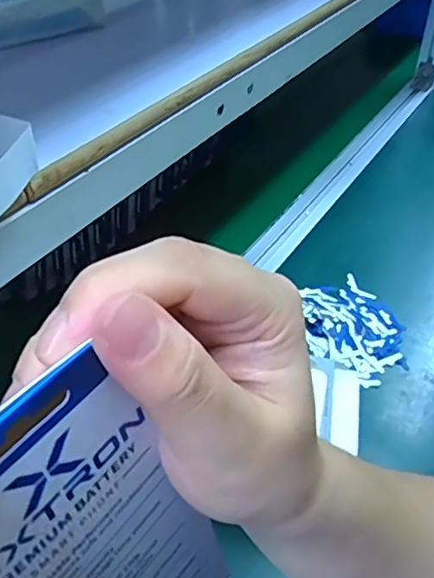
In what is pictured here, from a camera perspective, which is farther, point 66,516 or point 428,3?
point 428,3

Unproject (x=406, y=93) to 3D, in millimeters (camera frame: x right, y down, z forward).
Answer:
(316, -326, 938)

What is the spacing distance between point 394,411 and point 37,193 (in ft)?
1.122

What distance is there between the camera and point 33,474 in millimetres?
139

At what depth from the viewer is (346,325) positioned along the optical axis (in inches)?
21.41

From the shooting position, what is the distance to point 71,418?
5.61 inches

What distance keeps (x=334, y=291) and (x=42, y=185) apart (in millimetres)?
349

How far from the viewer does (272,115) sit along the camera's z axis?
1.066 meters

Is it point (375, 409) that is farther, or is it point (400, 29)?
point (400, 29)

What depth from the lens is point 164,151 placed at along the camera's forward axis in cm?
41.8

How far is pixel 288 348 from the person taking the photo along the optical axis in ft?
0.567

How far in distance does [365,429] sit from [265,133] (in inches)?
28.49

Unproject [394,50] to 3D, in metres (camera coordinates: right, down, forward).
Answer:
(0.317, -0.425, 0.996)

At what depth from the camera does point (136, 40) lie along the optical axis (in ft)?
2.265

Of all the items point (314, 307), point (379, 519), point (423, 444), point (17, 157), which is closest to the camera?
point (379, 519)

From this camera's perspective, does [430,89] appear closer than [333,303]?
No

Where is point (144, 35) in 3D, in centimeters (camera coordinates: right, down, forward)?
(-9.0, -31.4, 69.0)

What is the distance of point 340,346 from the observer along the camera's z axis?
0.535m

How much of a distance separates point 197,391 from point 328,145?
0.994m

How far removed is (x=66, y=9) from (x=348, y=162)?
1.438ft

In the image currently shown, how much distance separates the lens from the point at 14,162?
295mm

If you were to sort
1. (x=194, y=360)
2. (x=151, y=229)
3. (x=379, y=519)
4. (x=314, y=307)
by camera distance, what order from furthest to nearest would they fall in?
(x=151, y=229) → (x=314, y=307) → (x=379, y=519) → (x=194, y=360)

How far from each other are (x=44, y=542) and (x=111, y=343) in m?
0.057
